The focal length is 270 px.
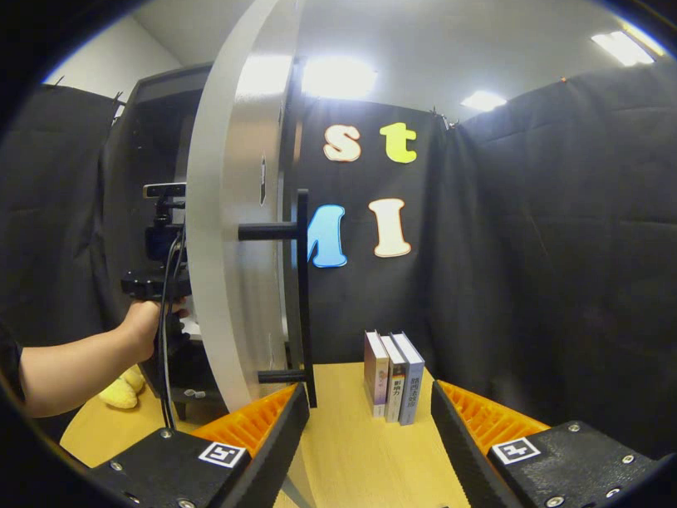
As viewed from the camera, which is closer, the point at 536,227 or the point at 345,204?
the point at 536,227

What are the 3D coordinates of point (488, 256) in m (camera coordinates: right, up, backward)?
(0.581, -0.005, -0.921)

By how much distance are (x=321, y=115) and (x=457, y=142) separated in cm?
70.4

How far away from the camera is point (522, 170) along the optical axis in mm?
778

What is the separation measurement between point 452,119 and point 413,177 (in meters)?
0.620

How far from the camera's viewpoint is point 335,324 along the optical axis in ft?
3.329

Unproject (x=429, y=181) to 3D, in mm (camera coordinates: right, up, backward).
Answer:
(436, 409, -1210)

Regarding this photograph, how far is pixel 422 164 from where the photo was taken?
122.7 cm

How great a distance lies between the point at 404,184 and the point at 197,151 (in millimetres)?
1199

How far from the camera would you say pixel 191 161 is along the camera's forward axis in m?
0.093

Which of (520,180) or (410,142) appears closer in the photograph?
(520,180)

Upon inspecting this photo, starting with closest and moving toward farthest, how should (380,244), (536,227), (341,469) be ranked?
(341,469) → (536,227) → (380,244)

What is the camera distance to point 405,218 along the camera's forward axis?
1145mm

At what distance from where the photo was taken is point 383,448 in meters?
0.463

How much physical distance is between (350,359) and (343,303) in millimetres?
267

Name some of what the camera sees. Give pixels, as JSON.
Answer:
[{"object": "door", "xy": [233, 237]}, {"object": "handle", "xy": [302, 295]}, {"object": "counter", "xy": [366, 471]}]

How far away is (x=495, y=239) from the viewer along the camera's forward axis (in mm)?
894

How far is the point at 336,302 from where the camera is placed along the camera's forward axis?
103.0 centimetres
